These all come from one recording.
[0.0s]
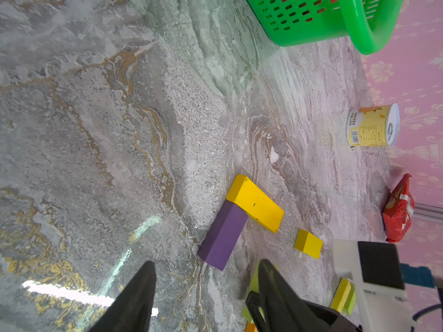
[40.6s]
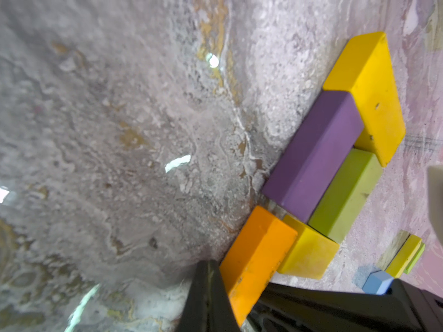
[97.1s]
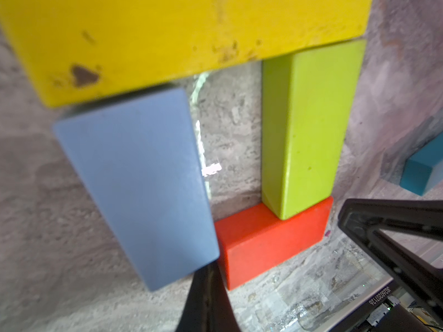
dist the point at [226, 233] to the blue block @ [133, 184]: 0.049 m.
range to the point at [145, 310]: 0.090 m.
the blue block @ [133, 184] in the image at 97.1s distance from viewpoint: 0.046 m.
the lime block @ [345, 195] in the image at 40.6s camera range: 0.132 m.
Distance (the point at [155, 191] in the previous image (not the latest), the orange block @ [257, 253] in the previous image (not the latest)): 0.058 m.
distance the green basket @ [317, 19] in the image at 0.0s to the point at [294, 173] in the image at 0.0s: 0.177 m.
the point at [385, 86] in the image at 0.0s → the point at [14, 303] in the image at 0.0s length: 0.641 m.
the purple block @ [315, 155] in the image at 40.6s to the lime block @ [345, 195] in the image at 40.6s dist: 0.060 m.
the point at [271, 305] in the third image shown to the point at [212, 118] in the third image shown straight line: 0.157 m.
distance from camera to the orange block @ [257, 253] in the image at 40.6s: 0.094 m.
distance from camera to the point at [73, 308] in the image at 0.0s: 0.124 m.
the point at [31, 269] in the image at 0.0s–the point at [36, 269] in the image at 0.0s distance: 0.003 m.
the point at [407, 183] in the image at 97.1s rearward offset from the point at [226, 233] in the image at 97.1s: 0.080 m.
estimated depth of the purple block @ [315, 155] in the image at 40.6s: 0.092 m.
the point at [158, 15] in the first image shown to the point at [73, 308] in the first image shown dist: 0.213 m.
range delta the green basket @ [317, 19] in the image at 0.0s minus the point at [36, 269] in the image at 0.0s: 0.063 m.
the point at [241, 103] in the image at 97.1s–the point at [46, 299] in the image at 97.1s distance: 0.098 m.
